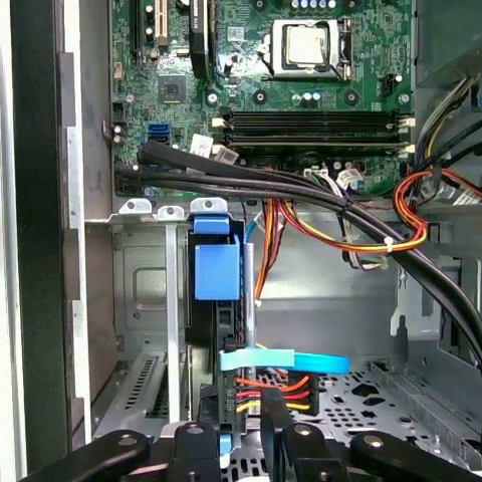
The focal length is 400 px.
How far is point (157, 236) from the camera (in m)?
0.337
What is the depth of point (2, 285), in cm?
34.2
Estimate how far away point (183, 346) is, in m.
0.192
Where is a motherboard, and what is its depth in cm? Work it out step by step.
Position in the image: (295, 85)
Endpoints: (111, 97), (411, 97)
Span in the image = 411 - 111 = 300 px
Physical span: about 24.3 cm
Depth = focal length * physical span / span in the image = 400 * 24.3 / 300 = 32.4 cm
